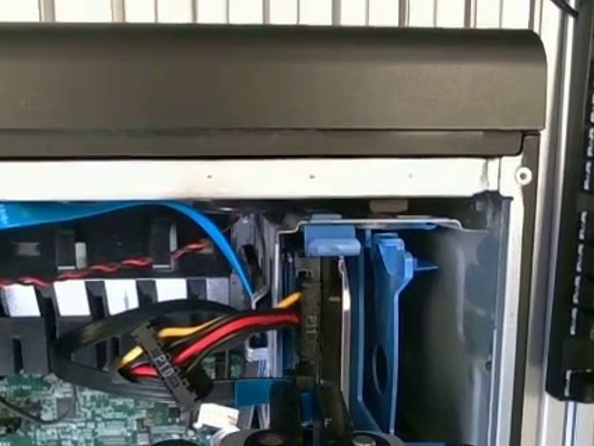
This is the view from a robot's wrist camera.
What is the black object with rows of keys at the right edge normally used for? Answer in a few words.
Typing on a computer
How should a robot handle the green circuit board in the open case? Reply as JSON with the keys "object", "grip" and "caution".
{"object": "green circuit board", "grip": "avoid gripping it unless necessary, and then only by the edges", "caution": "switch off the power and guard against static before touching it"}
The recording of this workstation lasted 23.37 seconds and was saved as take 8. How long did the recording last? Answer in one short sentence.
The recording lasted 23.37 seconds.
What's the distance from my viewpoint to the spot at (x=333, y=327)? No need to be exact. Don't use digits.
Eighteen centimetres.
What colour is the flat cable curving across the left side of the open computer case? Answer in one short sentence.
The flat cable is blue.
